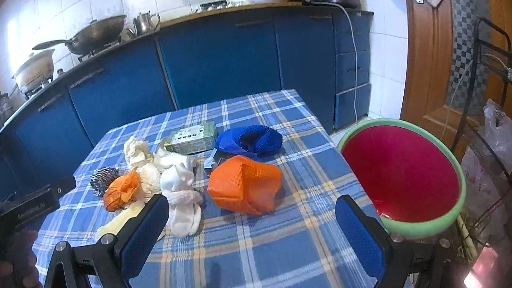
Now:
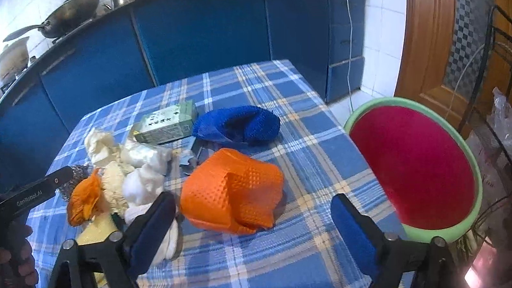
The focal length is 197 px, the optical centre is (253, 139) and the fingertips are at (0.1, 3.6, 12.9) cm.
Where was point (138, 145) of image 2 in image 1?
[170, 153]
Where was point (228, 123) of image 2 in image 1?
[243, 137]
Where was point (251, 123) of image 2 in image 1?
[260, 139]
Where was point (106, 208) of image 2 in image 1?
[141, 197]
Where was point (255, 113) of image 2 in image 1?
[263, 131]
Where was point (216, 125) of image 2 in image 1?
[233, 139]
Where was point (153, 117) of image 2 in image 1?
[181, 133]
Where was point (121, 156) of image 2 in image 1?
[155, 161]
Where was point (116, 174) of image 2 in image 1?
[153, 171]
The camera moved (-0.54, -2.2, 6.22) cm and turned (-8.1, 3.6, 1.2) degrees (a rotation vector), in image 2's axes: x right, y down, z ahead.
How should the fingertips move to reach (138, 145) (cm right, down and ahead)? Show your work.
Same point in image 1: (170, 153)
Lens distortion: noticeable, but triangulation still works here
With the camera's turn undone = (170, 153) rotated by (8.1, -3.6, -1.2) degrees = (155, 127)
Shift in y = 127 - 145 = -18 px
Pixels from centre = 127 - 139 = -12 px
Depth = (focal length * move down - pixels from centre * move ahead) / shift = (197 * (-2.2) - (-12) * 6.22) / (-18) = (-433.4 - (-74.64)) / (-18) = -358.76 / (-18) = 19.9 cm
Right of the camera ≈ -13.2 cm
Down from the camera ≈ 0.7 cm
Offset = (right, down, depth) - fingertips = (-13.2, 0.7, 19.9) - (0.1, 3.6, 12.9) = (-13.3, -2.9, 7.0) cm
Between the fingers? no
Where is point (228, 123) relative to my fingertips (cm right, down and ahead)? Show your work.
Same point in image 1: (243, 137)
Lens distortion: small
With the camera's turn undone = (243, 137) rotated by (8.1, -3.6, -1.2) degrees = (230, 109)
Shift in y = 109 - 123 = -14 px
Pixels from centre = 109 - 139 = -30 px
Depth = (focal length * move down - pixels from centre * move ahead) / shift = (197 * (-2.2) - (-30) * 6.22) / (-14) = (-433.4 - (-186.6)) / (-14) = -246.8 / (-14) = 17.6 cm
Right of the camera = (x - centre x) * depth / focal length = (228 - 253) * 17.6 / 197 = -2.2 cm
Down from the camera = (y - centre y) * depth / focal length = (123 - 139) * 17.6 / 197 = -1.4 cm
Offset = (right, down, depth) - fingertips = (-2.2, -1.4, 17.6) - (0.1, 3.6, 12.9) = (-2.3, -5.0, 4.7) cm
Between the fingers? no
